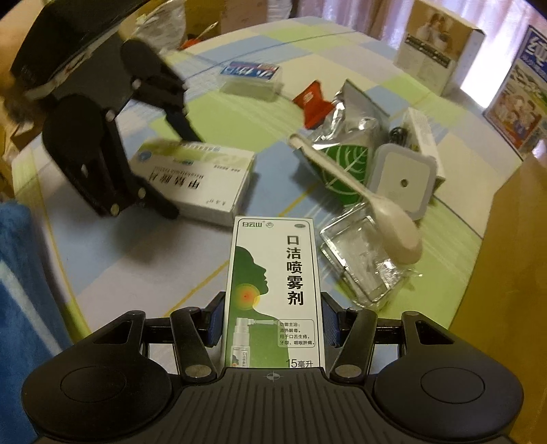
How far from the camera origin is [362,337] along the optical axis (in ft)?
0.244

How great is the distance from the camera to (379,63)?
404 mm

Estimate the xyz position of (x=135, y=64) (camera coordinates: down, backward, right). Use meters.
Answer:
(-0.133, -0.143, -0.105)

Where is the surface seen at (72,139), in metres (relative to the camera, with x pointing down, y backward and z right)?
(-0.059, -0.113, -0.121)

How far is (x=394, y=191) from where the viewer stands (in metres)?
0.210

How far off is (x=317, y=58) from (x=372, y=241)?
38.2 cm

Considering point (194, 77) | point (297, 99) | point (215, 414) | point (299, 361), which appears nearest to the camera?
point (215, 414)

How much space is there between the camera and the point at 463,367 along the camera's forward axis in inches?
1.90

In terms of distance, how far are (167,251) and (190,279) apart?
3.3 centimetres

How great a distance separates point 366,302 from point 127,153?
0.942 feet

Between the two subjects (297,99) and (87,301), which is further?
(297,99)

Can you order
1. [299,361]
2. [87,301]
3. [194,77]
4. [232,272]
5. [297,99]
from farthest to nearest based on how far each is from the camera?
[194,77] > [297,99] > [87,301] > [232,272] > [299,361]

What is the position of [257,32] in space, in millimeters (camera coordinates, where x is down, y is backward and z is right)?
(-457, -439, -32)

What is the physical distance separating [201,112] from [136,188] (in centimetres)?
17.5

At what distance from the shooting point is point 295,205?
229mm

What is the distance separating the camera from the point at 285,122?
0.286m

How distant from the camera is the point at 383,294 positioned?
6.73 inches

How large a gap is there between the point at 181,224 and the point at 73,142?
0.117 metres

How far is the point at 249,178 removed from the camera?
0.729 ft

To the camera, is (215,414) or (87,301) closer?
(215,414)

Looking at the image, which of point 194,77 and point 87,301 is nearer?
point 87,301

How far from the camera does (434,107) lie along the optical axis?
1.134 feet

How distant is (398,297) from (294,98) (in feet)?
0.885
